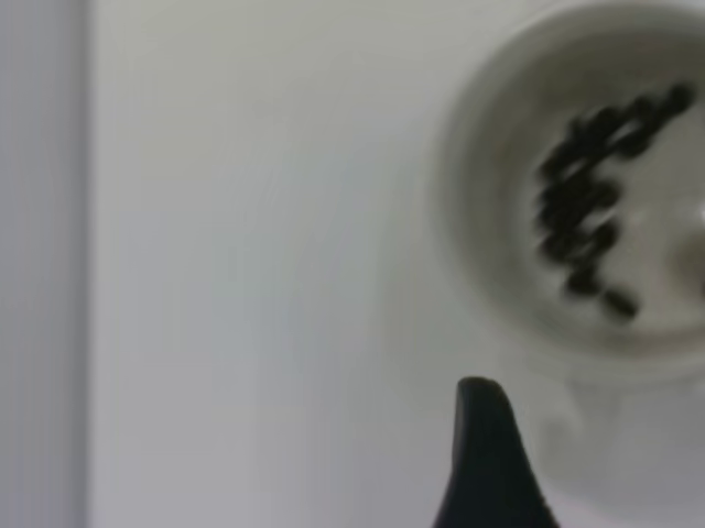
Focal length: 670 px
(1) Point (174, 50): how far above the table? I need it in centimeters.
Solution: Measured up from the table, point (174, 50) is at 0.0cm.
